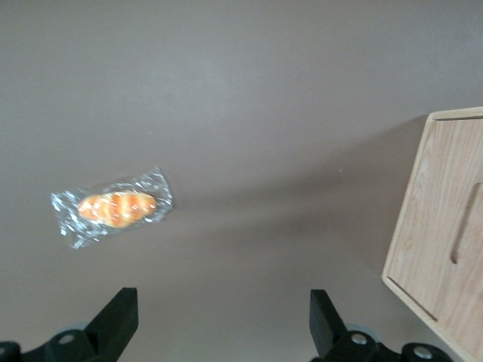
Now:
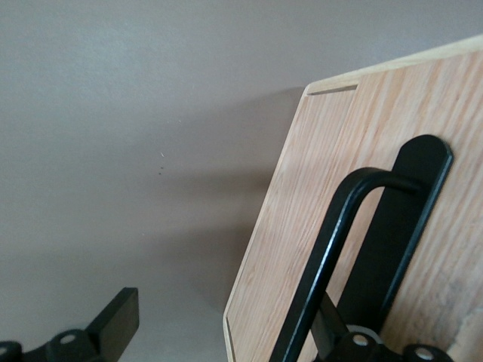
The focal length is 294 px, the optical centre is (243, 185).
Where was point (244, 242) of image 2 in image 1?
[394, 223]
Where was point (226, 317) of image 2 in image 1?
[387, 276]
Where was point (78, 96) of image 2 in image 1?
[292, 140]
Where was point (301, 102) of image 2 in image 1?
[428, 125]
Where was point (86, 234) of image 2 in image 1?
[295, 226]
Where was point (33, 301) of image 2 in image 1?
[263, 272]
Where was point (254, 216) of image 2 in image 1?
[399, 204]
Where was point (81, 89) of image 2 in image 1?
[293, 136]
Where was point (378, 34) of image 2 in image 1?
[478, 69]
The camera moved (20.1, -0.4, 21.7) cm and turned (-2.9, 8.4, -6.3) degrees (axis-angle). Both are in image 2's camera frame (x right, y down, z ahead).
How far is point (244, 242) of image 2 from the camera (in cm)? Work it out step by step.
In image 1: (394, 223)
Lens distortion: small
Corrected for the turn = (394, 223) rotated by (2.9, -8.4, 6.3) degrees = (338, 219)
Parallax in x = 338 - 244 = 94 px
Pixels from centre = 338 - 243 = 95 px
Depth = (focal length * move right - pixels from centre * move ahead) / parallax = (294 * 20.1 - 95 * 21.7) / 94 = (5909.4 - 2061.5) / 94 = 3847.9 / 94 = 40.9 cm
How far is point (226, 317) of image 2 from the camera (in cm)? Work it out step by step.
In image 1: (387, 276)
Lens distortion: small
Corrected for the turn = (387, 276) rotated by (2.9, -8.4, 6.3) degrees = (326, 267)
Parallax in x = 326 - 226 = 100 px
Pixels from centre = 326 - 243 = 83 px
Depth = (focal length * move right - pixels from centre * move ahead) / parallax = (294 * 20.1 - 83 * 21.7) / 100 = (5909.4 - 1801.1) / 100 = 4108.3 / 100 = 41.1 cm
